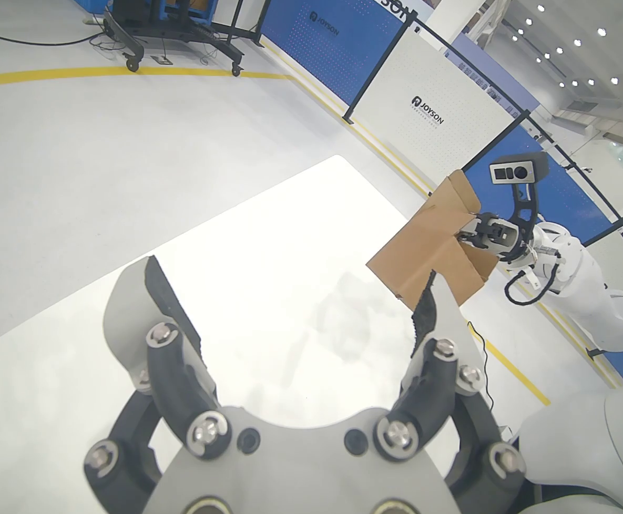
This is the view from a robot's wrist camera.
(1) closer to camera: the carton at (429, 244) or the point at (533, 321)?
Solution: the carton at (429, 244)
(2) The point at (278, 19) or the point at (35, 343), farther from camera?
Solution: the point at (278, 19)
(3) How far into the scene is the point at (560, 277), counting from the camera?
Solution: 39.2 centimeters
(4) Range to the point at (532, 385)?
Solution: 186.6 centimeters
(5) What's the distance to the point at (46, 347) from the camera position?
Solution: 21.4 centimeters
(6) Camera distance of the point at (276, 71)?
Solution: 285.1 centimeters
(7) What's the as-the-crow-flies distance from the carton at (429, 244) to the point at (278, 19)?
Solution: 388.2 centimeters
